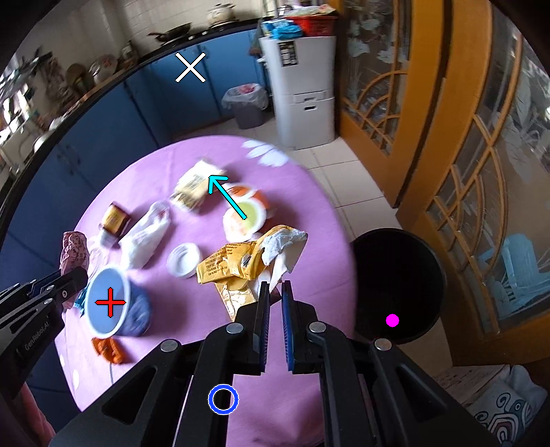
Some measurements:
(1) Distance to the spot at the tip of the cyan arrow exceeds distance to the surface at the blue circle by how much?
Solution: 22.3 cm, approximately.
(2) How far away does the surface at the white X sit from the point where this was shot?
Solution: Close to 108.5 cm.
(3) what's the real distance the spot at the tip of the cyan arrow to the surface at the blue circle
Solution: The distance is about 26.4 cm.
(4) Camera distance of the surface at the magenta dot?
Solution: The depth is 46.2 cm.
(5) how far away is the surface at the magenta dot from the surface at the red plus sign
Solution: About 60.1 cm apart.
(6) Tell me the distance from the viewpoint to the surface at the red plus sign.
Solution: The depth is 20.5 cm.
